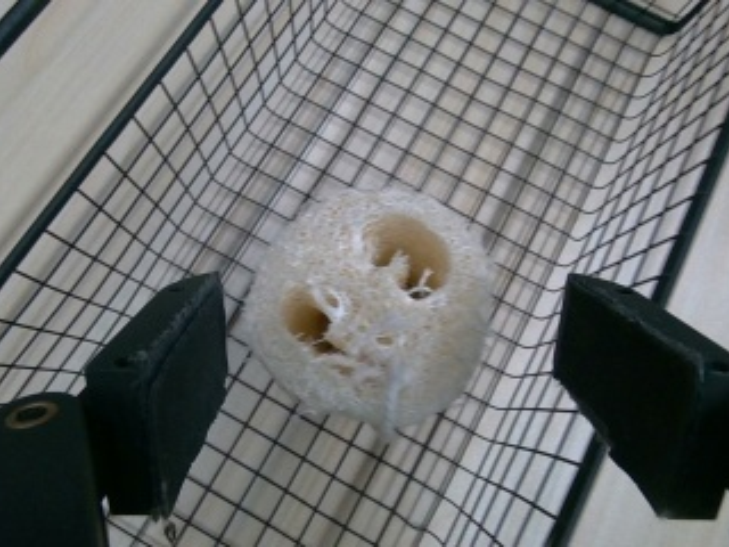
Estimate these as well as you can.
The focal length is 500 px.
Question: What's the depth to the loofah, in inches?
Answer: 4.6 inches.

Question: What's the depth to the basket, in inches?
Answer: 8.8 inches.

Question: What's the minimum gripper opening that fits around the loofah, in inches?
Answer: 2.2 inches.

Question: Not the pixel distance, the real one: how far is the loofah located at (370, 304) from the basket located at (547, 110), in inches?
Answer: 6.3 inches.

